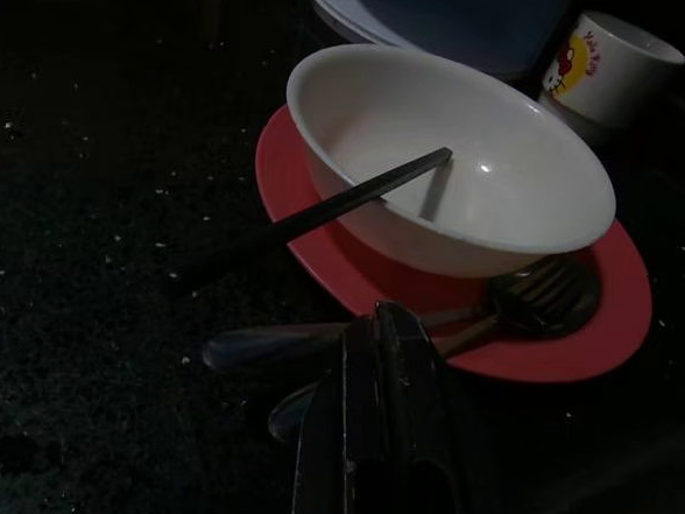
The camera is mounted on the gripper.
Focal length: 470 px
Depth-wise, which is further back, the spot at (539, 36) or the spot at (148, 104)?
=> the spot at (539, 36)
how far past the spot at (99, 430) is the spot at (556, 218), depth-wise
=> approx. 0.089 m
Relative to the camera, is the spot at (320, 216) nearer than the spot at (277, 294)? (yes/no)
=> yes
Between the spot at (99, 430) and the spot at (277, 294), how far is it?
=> approx. 0.074 m
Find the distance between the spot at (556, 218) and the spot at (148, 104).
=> approx. 0.213 m
